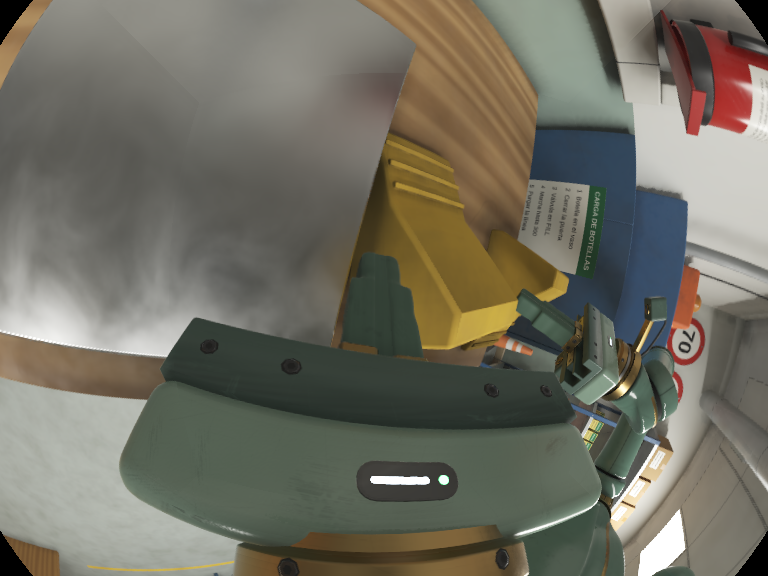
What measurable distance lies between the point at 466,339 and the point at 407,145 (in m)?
0.18

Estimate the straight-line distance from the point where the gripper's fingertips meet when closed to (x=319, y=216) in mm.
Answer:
56

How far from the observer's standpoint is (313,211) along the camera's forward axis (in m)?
0.17

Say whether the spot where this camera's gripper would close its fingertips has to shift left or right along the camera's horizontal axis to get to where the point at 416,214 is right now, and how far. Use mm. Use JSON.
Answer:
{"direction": "right", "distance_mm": 30}

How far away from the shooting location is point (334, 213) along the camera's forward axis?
0.18m

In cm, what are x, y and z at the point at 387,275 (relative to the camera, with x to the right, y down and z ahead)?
(0.2, -0.6, 12.9)

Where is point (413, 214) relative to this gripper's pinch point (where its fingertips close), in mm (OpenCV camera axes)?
(28, -48, 59)

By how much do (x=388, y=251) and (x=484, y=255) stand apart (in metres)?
0.10

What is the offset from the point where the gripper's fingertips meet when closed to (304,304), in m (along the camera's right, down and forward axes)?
(-0.050, 0.021, 0.029)

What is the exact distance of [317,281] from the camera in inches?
7.22

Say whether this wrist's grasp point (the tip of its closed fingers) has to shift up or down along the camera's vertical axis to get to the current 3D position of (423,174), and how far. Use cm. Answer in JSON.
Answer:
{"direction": "up", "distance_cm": 9.4}

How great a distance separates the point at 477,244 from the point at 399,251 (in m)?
0.10

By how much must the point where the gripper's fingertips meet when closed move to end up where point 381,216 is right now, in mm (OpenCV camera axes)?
(2, -46, 60)

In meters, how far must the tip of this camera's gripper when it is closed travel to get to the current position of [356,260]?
0.09

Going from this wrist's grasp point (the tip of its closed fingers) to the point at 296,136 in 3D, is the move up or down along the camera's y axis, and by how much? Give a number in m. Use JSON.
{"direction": "up", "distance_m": 0.083}

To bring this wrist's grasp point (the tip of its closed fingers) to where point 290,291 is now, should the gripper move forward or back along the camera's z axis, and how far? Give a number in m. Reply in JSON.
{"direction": "forward", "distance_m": 0.020}

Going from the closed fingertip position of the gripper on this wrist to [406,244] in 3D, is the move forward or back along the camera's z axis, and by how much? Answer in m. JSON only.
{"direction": "forward", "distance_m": 0.041}

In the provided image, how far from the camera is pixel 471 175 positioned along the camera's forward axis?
1.105ft

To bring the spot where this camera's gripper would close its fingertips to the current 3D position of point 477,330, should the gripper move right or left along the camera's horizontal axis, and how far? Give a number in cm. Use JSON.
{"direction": "right", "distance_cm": 7.2}

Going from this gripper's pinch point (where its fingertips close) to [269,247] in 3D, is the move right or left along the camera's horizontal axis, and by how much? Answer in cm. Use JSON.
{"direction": "left", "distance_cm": 6.5}
